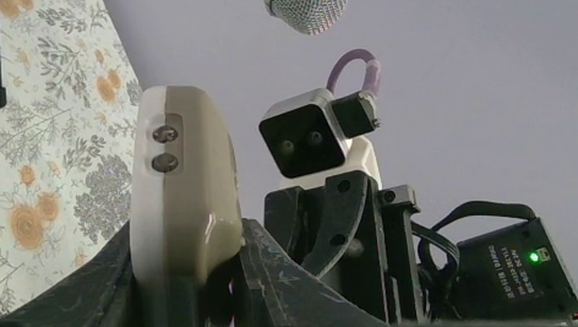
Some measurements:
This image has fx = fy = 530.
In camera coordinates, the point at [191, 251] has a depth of 95 mm.
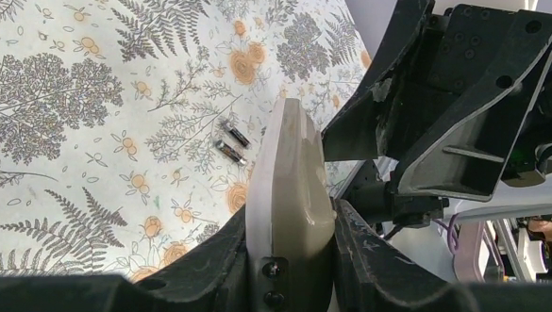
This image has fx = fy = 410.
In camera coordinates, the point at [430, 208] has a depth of 533 mm.
